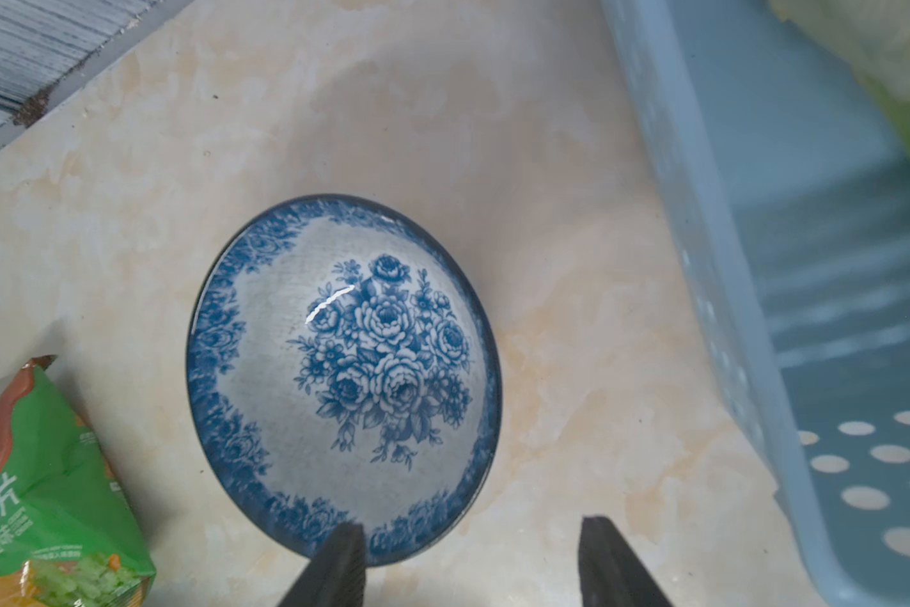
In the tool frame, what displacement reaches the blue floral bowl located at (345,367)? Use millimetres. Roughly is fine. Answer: left 52 millimeters / down 25 millimeters / forward 84 millimeters
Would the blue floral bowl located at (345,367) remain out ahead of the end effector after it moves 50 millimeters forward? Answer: yes
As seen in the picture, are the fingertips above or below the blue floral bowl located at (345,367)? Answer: below
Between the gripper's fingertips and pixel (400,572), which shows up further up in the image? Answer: the gripper's fingertips
